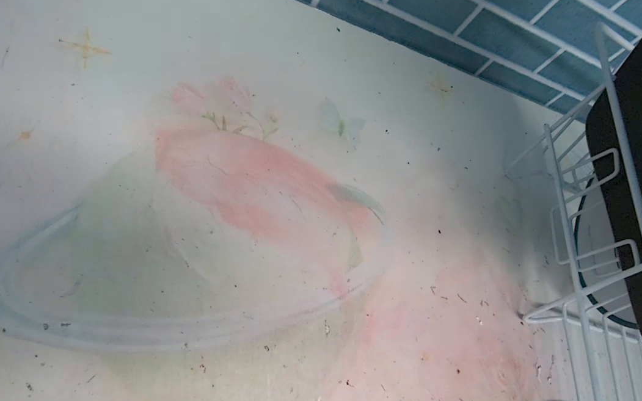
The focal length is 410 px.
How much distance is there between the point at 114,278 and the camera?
222 millimetres

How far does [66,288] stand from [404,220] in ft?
0.840

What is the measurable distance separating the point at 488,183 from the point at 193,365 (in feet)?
1.096

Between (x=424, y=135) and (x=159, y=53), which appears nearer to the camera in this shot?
(x=159, y=53)

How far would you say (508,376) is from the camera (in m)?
0.335

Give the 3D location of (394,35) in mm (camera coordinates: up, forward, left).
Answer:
(155, 489, -74)

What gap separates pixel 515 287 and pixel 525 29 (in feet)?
0.866

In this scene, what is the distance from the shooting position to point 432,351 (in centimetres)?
30.8

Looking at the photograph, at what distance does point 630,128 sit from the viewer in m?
0.343

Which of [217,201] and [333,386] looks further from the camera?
[217,201]

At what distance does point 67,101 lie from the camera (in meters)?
0.260

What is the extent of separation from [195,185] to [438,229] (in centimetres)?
21.2

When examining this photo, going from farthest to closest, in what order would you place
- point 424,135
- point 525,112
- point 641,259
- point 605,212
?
point 525,112 > point 424,135 > point 605,212 > point 641,259

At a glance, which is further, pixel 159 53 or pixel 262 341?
pixel 159 53

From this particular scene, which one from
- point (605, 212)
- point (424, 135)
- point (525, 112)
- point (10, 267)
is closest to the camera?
point (10, 267)

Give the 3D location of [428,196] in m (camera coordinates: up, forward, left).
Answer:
(-0.001, 0.383, -0.093)

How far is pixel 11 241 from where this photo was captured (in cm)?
20.6

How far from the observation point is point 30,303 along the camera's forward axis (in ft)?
0.643

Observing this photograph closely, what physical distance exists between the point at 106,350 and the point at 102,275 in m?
0.040

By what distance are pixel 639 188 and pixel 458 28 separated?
24.5cm

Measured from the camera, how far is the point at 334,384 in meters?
0.257

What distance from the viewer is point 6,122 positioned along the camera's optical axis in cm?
23.5

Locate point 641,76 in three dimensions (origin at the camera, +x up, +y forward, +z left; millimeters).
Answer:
(76, 344, -227)
